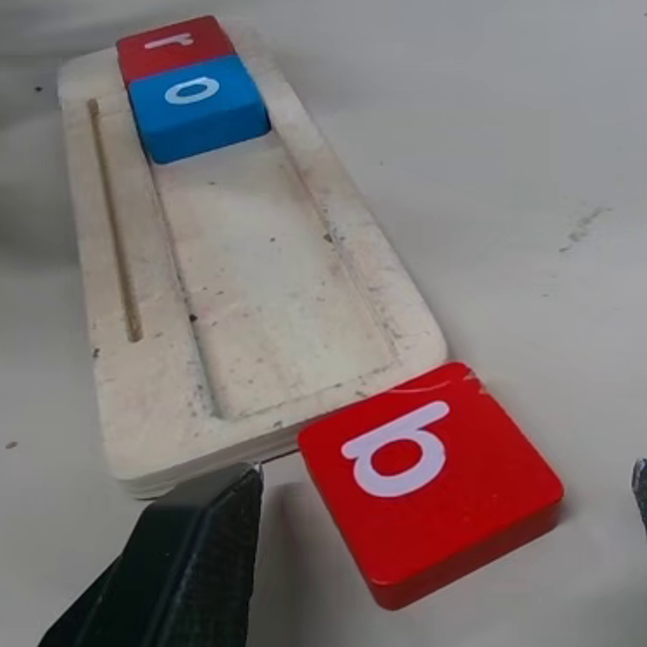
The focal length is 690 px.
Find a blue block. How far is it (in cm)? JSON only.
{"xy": [197, 107], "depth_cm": 17.0}
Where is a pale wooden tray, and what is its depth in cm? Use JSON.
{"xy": [256, 306], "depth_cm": 13.4}
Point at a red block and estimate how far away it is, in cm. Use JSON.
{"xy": [432, 482], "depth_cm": 9.9}
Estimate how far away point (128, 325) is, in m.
0.130
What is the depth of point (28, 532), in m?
0.107
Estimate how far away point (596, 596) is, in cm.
9.3
